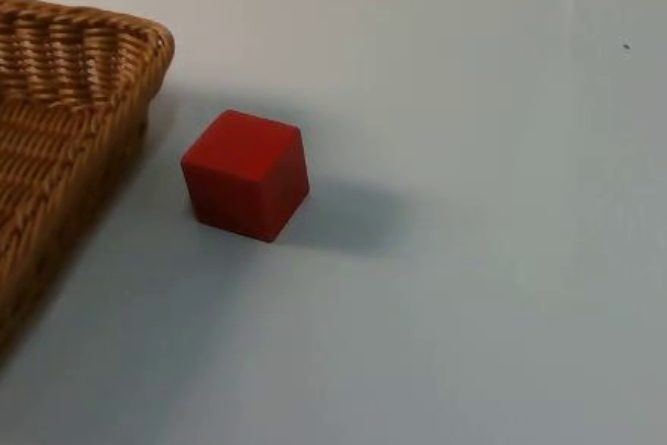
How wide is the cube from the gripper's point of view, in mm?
73 millimetres
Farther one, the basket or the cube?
the basket
